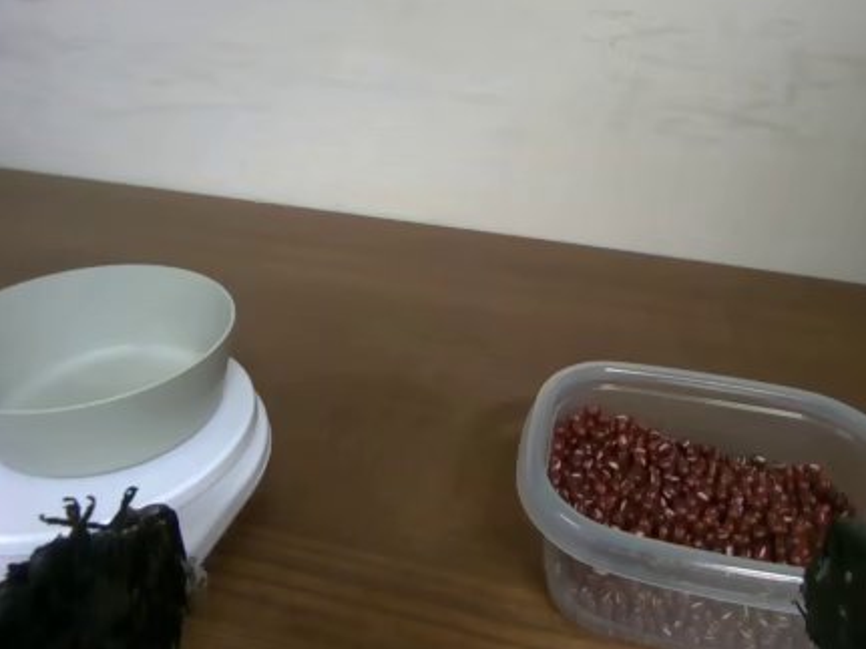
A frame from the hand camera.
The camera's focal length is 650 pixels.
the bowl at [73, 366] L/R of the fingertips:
left
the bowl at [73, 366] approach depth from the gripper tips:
8.3 inches
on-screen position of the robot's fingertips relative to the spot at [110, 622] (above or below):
above
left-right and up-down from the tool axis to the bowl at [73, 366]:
8.7 inches to the left; 3.6 inches down
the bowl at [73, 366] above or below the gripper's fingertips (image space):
above
